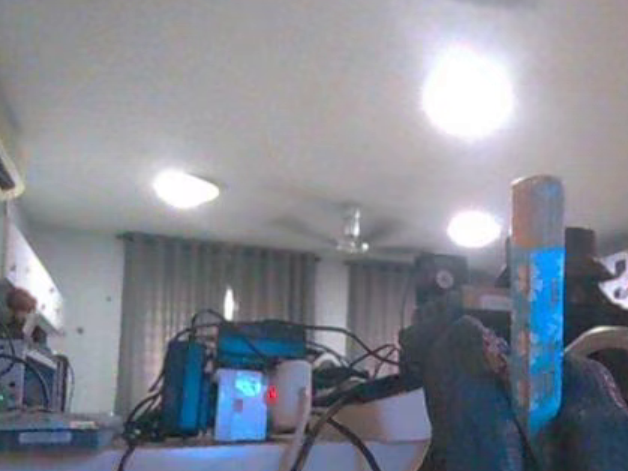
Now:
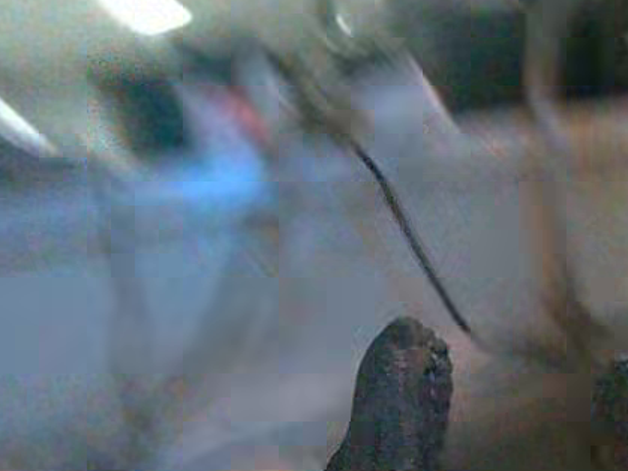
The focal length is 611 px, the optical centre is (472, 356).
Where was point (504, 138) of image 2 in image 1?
hidden
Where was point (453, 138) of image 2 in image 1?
hidden
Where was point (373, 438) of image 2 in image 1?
on the gripper
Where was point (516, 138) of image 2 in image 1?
hidden
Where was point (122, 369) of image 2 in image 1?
out of view
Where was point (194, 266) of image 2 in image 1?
out of view
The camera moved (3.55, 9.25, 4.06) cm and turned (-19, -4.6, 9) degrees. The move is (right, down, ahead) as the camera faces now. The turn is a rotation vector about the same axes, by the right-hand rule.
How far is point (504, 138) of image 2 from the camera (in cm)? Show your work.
Match in image 1: hidden, so can't triangulate
Depth ≈ 54.7 cm
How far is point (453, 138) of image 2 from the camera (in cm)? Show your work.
Match in image 1: hidden, so can't triangulate
Depth ≈ 52.2 cm
